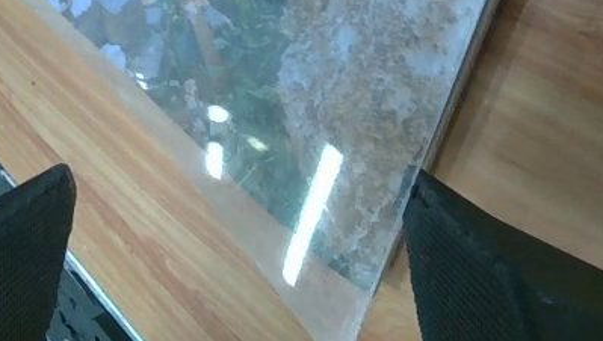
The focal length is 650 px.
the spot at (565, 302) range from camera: 0.077 meters
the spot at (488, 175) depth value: 0.161 meters
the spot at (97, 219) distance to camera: 0.351 meters
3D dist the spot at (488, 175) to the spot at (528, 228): 0.015 meters
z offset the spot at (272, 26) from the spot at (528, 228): 0.029 meters
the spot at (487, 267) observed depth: 0.094 meters
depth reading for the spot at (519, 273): 0.089 meters
